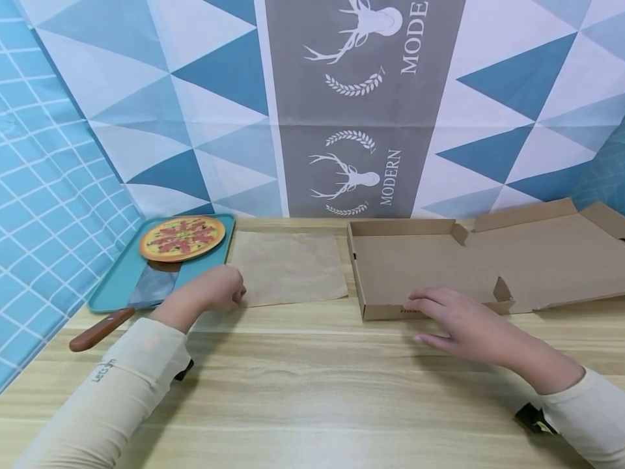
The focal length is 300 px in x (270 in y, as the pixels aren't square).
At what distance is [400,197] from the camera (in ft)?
2.253

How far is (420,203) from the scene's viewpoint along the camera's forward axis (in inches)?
27.41

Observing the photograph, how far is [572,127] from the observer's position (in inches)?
21.25

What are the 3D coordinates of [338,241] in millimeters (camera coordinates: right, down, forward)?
(57, 18, 659)

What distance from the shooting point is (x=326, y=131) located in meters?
0.594

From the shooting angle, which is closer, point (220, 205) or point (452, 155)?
point (452, 155)

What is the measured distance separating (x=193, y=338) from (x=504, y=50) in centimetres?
71.1

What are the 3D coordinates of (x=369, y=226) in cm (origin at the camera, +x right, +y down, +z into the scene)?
(12.3, -1.8, 64.3)

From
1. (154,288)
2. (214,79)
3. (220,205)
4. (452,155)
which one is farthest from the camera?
(154,288)

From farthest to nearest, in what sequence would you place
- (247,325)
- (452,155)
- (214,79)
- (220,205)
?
(220,205) > (452,155) > (214,79) > (247,325)

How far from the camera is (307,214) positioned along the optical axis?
2.469 ft

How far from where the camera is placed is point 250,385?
0.415 metres

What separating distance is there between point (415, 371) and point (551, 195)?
0.549m

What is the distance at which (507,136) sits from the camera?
0.566m

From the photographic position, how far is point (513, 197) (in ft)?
2.172

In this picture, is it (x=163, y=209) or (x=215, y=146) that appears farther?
(x=163, y=209)

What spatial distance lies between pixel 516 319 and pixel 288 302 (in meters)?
0.384

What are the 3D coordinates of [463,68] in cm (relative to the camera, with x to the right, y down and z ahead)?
(25.3, -30.9, 49.3)

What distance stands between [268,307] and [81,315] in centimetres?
30.7

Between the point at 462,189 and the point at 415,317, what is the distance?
356mm

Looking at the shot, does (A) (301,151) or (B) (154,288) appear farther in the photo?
(B) (154,288)

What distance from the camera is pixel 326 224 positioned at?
726mm

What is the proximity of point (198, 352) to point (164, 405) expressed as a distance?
3.17 inches
